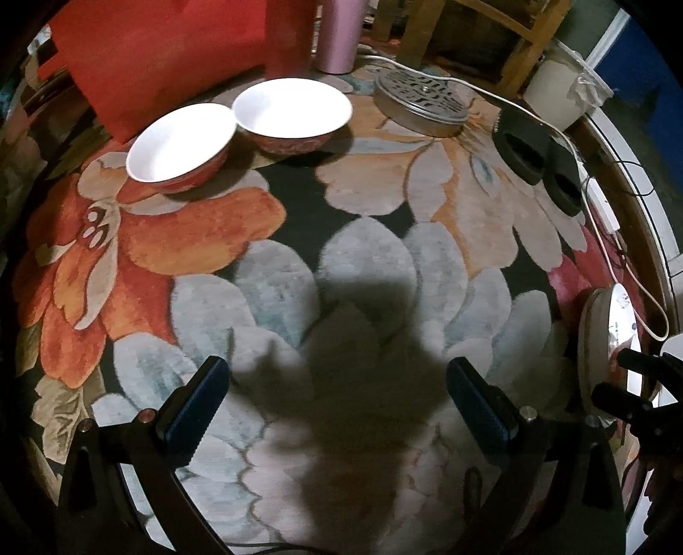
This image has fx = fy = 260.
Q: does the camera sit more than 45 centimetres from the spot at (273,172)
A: No.
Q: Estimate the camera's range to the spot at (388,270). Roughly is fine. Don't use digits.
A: Twenty-two centimetres.
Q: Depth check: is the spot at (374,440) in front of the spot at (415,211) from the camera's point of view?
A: Yes.
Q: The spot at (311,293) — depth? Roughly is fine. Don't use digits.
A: Twenty centimetres.
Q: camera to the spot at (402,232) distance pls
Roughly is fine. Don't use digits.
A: Twenty-three centimetres.
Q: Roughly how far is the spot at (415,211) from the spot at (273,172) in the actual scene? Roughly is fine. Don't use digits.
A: Fourteen centimetres.
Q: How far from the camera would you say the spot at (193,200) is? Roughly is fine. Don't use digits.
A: Twenty-one centimetres.
